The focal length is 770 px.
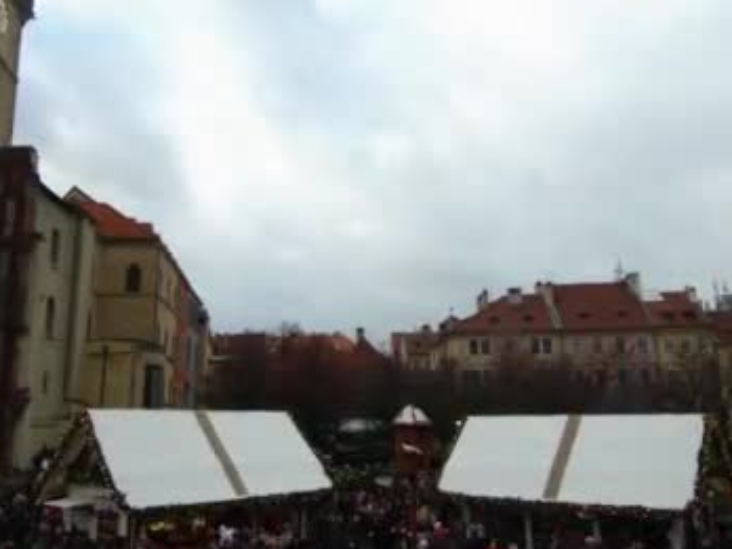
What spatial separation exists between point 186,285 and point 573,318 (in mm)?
32357

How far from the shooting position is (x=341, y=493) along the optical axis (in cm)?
2215

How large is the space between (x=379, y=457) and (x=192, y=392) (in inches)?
912

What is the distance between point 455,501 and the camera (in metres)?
18.0

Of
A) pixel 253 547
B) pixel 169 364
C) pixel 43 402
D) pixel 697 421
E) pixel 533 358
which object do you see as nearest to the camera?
pixel 253 547

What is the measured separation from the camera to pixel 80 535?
15094mm

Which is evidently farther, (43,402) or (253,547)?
(43,402)

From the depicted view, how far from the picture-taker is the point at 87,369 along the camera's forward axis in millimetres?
38685

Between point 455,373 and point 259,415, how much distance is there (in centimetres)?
3768

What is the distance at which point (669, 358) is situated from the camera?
6361 centimetres

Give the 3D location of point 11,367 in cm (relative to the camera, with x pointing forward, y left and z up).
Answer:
(3148, 1484, -389)

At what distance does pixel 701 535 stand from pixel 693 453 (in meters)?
1.82

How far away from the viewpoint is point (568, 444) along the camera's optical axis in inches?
685

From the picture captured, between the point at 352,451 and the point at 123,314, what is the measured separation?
14116 millimetres

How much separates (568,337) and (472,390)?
17367 mm

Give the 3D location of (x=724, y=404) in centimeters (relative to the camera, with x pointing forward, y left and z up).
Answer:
(4515, -2016, -735)

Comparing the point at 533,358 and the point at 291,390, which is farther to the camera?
the point at 533,358

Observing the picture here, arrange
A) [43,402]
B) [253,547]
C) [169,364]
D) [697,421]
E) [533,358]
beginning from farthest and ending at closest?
[533,358] → [169,364] → [43,402] → [697,421] → [253,547]

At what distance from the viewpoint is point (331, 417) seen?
48.7 meters

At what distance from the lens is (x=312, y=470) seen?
62.2ft

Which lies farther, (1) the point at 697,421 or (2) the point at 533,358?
(2) the point at 533,358

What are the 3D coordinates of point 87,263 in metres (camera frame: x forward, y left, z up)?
(38.48, 14.22, 0.52)
